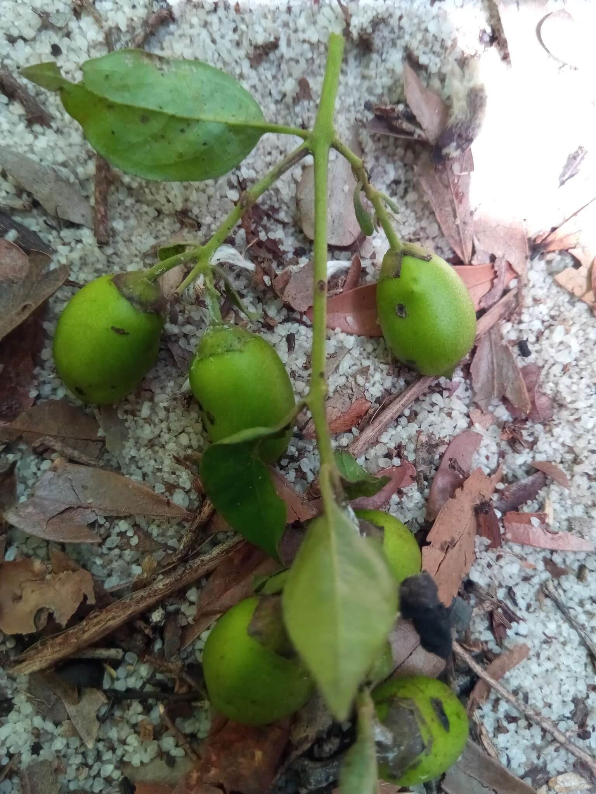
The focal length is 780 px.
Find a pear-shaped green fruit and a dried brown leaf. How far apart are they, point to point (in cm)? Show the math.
Pear-shaped green fruit: at (241, 386), depth ≈ 15.4 cm
Dried brown leaf: at (455, 535), depth ≈ 18.4 cm
Offset across the image ≈ 5.9 cm
Depth offset = 18.4 − 15.4 = 3.0 cm
Distance = √(offset across the image² + depth offset²) = √(5.9² + 3.0²) = 6.6 cm
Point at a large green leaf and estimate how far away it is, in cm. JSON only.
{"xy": [159, 114], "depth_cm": 15.8}
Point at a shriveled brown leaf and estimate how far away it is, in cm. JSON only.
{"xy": [86, 499], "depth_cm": 17.3}
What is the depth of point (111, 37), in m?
0.186
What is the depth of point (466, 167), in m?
0.202
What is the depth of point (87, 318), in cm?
16.1
